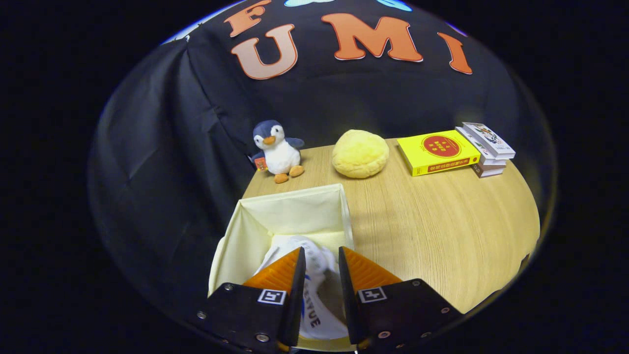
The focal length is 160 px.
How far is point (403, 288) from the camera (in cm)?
6.5
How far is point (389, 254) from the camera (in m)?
0.276
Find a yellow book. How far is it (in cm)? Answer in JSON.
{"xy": [437, 151], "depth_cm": 38.7}
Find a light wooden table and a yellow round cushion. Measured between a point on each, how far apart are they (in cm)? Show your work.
Light wooden table: pixel (442, 231), depth ≈ 26.9 cm
Yellow round cushion: pixel (360, 153), depth ≈ 38.7 cm
Gap in the image plane ≈ 27.4 cm
Depth gap = 38.7 - 26.9 = 11.8 cm
Straight-line distance = sqrt(gap in the image plane^2 + depth gap^2) = sqrt(27.4^2 + 11.8^2) = 29.8 cm
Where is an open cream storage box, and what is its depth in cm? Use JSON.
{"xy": [295, 208], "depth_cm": 26.7}
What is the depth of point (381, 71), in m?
0.428
